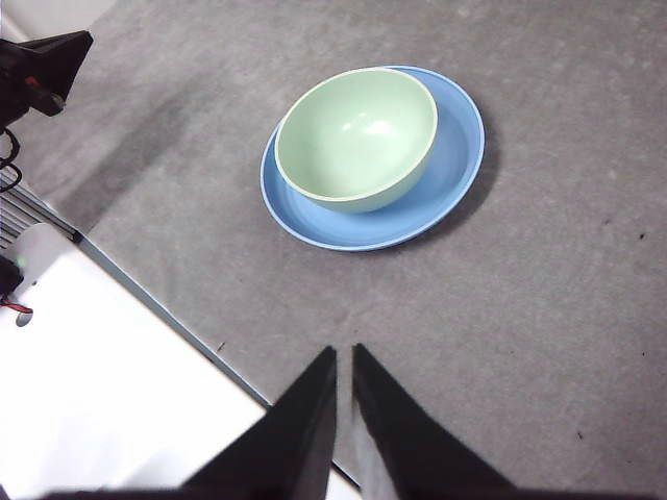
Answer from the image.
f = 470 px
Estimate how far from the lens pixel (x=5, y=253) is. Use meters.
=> Roughly 0.502 meters
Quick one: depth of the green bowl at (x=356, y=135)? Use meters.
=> Roughly 0.432 meters
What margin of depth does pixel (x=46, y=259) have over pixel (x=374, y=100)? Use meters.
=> Roughly 0.064 meters
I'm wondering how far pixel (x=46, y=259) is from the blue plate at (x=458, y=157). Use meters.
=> Roughly 0.417 meters
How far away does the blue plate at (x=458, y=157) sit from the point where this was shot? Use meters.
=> Roughly 0.396 meters
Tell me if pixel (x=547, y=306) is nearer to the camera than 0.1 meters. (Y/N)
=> N
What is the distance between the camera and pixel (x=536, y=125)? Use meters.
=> Roughly 0.401 meters
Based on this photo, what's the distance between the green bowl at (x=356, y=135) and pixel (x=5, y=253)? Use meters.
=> Roughly 0.393 meters
